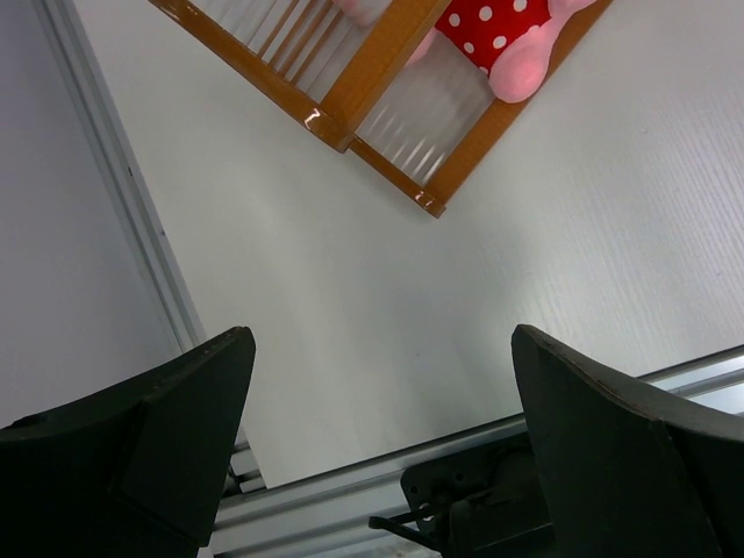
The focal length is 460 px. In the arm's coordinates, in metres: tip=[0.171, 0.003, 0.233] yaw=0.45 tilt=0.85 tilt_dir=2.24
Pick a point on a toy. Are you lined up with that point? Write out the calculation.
Toy: pixel (507, 37)
Going straight down, the gripper lands at: (452, 290)
Gap right in the image ≈ 0.042 m
Gap up in the image ≈ 0.161 m
Image right, in the arm's axes = (cos(yaw), sin(yaw)) = (cos(0.45), sin(0.45)) = (0.900, 0.435)
Image up, in the arm's axes = (-sin(yaw), cos(yaw)) = (-0.435, 0.900)
Move = gap right · image right + gap up · image up = 0.042 · (0.900, 0.435) + 0.161 · (-0.435, 0.900) = (-0.032, 0.163) m
Target = tip + move = (0.171, 0.003) + (-0.032, 0.163) = (0.139, 0.166) m
Distance to move = √((-0.032)² + 0.163²) = 0.166 m
Lined up (within 0.02 m)? 0.166 ≥ 0.02, so no
